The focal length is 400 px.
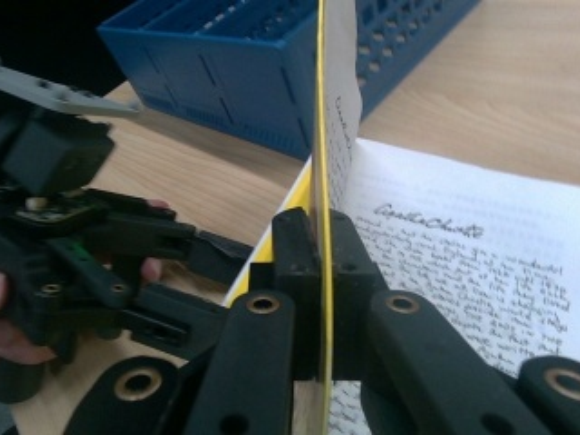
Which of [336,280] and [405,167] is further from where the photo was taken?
[405,167]

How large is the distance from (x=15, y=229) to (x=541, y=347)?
22.4 cm

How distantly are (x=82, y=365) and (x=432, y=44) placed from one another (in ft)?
1.14

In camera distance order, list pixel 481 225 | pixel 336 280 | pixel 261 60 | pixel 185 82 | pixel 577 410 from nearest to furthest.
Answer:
1. pixel 577 410
2. pixel 336 280
3. pixel 481 225
4. pixel 261 60
5. pixel 185 82

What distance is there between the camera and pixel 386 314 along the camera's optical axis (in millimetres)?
68

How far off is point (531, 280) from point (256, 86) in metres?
0.19

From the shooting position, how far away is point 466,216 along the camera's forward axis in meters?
0.21

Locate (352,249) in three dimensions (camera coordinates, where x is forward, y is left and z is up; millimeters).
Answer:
(88, -14, -7)

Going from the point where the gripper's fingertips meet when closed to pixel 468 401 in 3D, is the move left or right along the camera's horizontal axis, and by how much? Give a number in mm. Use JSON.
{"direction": "right", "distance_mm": 17}

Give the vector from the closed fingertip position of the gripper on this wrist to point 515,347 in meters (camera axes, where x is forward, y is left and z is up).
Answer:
(0.054, -0.089, -0.047)

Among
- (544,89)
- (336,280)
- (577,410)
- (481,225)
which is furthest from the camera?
(544,89)

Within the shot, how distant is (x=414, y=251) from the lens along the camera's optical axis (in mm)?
209

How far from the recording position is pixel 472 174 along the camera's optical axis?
0.23m

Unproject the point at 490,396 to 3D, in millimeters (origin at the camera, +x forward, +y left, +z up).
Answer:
(49, -25, -22)

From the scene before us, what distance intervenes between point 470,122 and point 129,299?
232 mm

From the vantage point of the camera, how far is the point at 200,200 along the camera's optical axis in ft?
0.96

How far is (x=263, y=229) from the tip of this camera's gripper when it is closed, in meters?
0.14

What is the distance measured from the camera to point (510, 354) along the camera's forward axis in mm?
165

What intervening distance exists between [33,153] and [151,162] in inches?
7.42

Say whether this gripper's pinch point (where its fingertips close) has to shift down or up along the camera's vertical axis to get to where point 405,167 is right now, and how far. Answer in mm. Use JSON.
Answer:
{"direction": "up", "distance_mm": 37}

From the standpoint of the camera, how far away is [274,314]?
6.8 cm

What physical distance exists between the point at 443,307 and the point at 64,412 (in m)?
0.20

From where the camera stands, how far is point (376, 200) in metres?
0.24

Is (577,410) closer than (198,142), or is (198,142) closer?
(577,410)

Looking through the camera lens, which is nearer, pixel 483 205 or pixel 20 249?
pixel 20 249

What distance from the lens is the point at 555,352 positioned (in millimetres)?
161

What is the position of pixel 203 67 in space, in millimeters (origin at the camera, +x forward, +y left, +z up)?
(286, 63, 110)
